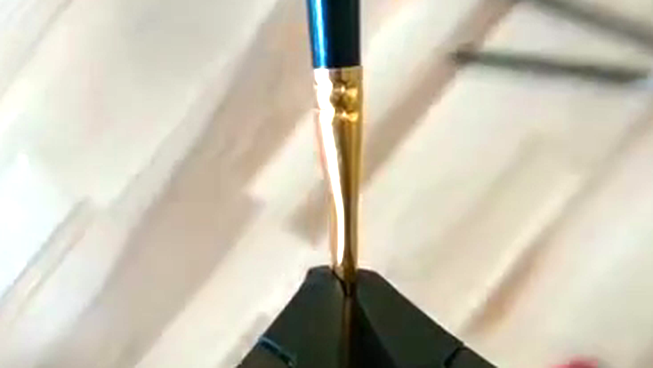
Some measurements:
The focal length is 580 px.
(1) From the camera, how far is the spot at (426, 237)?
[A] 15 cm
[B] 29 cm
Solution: B
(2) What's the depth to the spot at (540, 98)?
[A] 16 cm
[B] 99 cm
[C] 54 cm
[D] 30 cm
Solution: D
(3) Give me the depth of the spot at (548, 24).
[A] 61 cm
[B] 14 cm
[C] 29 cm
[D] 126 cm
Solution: C
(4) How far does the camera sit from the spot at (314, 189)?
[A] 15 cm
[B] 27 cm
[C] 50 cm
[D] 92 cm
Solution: B
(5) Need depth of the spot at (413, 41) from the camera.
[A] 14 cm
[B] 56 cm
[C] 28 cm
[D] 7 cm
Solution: C
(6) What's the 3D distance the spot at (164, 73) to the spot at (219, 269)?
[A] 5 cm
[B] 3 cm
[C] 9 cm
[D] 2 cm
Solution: C
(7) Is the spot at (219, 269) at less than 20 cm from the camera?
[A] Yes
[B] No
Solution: B
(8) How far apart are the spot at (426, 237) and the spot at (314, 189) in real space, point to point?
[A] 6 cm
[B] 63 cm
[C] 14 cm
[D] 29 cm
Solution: A
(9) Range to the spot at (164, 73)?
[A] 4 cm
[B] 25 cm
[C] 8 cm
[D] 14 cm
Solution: B
